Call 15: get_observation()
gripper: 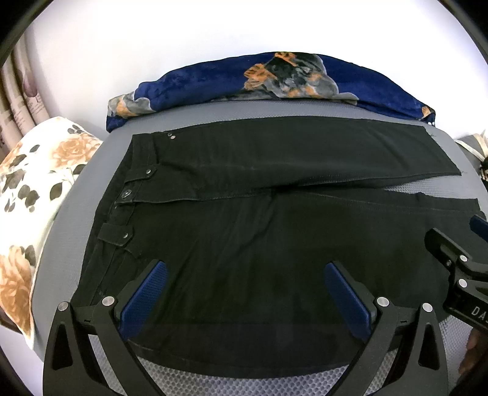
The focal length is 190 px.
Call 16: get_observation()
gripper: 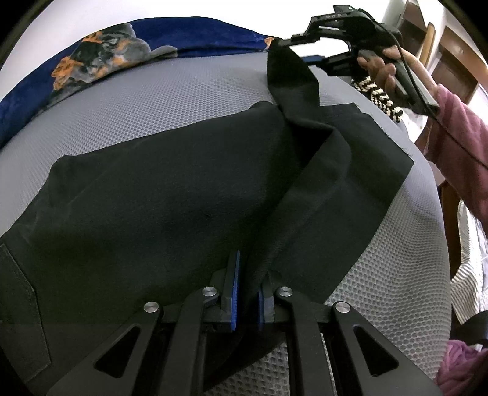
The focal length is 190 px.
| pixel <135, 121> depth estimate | 18.9 centimetres. |
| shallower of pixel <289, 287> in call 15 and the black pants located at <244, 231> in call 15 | Pixel <289, 287> in call 15. |
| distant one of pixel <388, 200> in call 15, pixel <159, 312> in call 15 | Pixel <388, 200> in call 15. |
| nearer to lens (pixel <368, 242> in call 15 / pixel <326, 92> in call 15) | Pixel <368, 242> in call 15. |
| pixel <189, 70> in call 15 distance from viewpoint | 35.2 centimetres. |
